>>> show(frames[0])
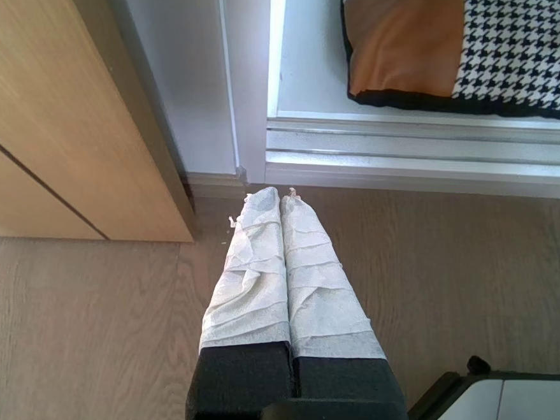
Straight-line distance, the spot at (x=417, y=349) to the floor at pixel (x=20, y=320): 68cm.
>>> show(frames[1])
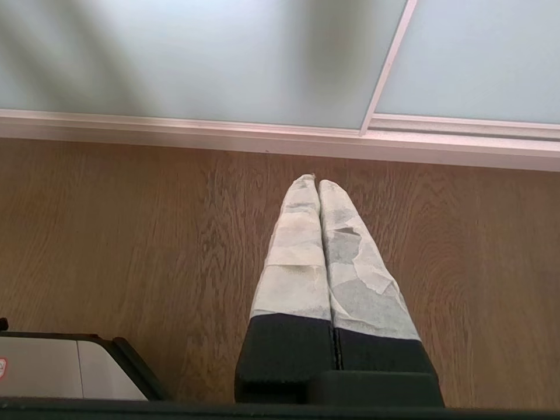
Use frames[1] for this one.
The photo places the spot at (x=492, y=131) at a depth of 72cm.
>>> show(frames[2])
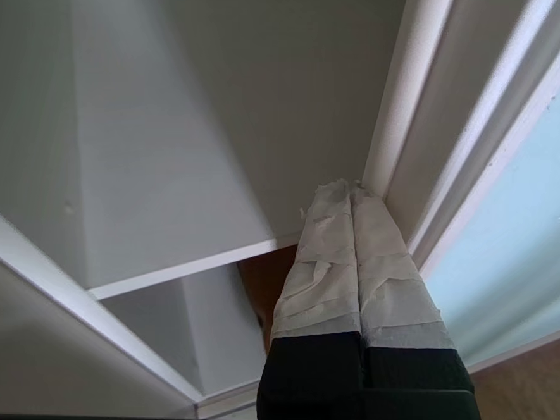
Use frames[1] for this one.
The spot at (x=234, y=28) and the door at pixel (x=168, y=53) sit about 12cm from each other.
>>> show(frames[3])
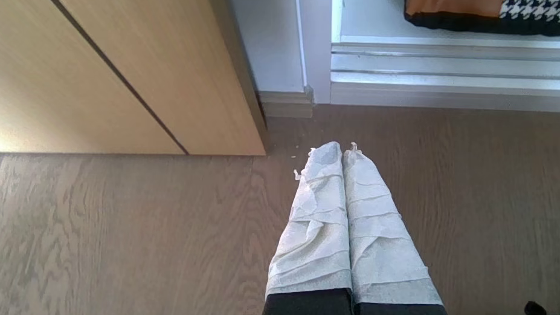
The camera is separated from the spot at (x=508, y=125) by 78cm.
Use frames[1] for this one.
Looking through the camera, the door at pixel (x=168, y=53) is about 58cm away.
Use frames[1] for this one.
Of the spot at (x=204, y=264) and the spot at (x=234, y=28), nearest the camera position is the spot at (x=234, y=28).
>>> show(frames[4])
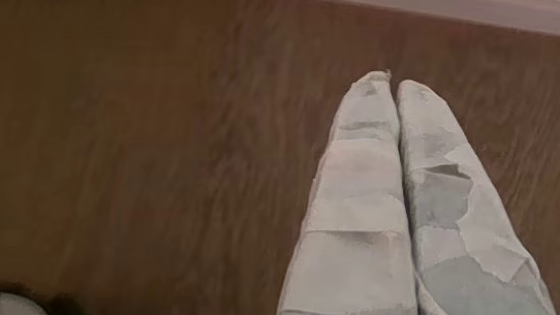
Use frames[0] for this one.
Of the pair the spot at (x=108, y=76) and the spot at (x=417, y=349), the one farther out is the spot at (x=417, y=349).
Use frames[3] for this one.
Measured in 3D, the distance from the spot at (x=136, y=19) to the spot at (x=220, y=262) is 44cm.
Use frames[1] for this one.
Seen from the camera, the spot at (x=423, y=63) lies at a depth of 56cm.
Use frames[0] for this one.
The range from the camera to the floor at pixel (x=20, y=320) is 67cm.
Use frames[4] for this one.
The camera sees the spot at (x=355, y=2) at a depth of 82cm.
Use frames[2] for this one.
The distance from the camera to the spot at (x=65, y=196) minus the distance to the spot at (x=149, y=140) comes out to -6cm.
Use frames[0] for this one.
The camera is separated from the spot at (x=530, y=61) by 69cm.
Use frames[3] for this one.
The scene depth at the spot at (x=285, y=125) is 82cm.
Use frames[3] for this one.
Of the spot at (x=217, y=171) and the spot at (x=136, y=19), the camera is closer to the spot at (x=136, y=19).
